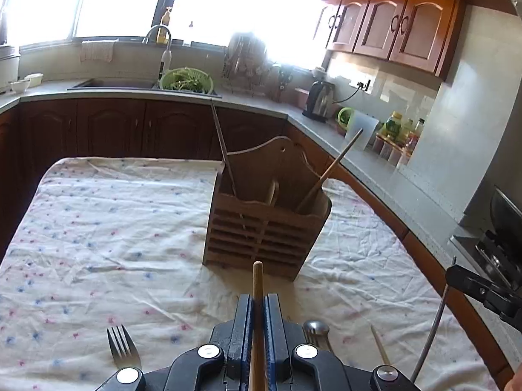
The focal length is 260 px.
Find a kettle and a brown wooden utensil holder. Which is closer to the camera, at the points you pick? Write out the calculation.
Kettle: at (321, 94), depth ≈ 129.0 cm
Brown wooden utensil holder: at (245, 232), depth ≈ 34.2 cm
Depths: 34.2 < 129.0
Closer to the camera: brown wooden utensil holder
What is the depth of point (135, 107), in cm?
103.8
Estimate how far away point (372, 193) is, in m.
0.75
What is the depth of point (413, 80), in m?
1.05
